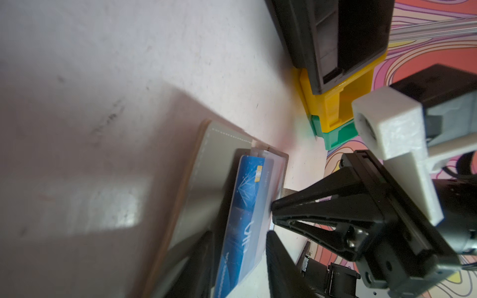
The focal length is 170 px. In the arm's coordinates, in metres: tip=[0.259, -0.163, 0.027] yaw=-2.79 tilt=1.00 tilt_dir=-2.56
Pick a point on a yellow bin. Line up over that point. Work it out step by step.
Yellow bin: pixel (330, 104)
Where the gripper would land: (214, 229)
Error right in the picture ≈ 0.167 m
Error up in the picture ≈ 0.067 m
Picture right, in the arm's axes = (cos(yaw), sin(yaw)) = (cos(-2.79), sin(-2.79)) = (-0.939, -0.344)
Picture up, in the arm's axes = (-sin(yaw), cos(yaw)) = (0.344, -0.939)
Move = error right · picture right + error up · picture up = 0.167 · (-0.939, -0.344) + 0.067 · (0.344, -0.939) = (-0.134, -0.120) m
New position = tip + move = (0.259, -0.163) + (-0.134, -0.120) = (0.125, -0.283) m
Distance to move = √((-0.134)² + (-0.120)²) = 0.180 m
Lined up before the move (within 0.02 m)? 0.180 ≥ 0.02, so no
